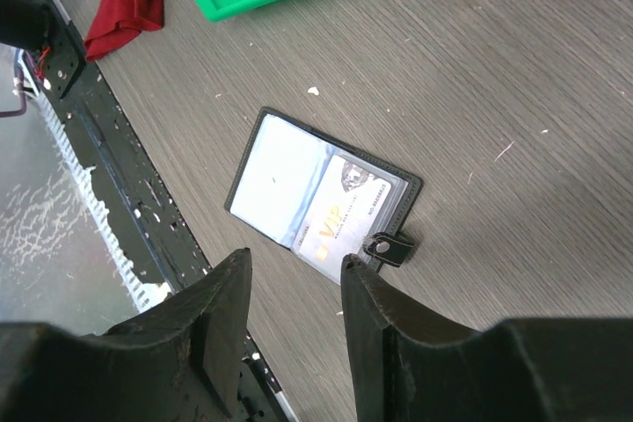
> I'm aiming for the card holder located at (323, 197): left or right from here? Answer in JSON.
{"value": "right"}
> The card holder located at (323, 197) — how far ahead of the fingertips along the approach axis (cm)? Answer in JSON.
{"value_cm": 12.3}
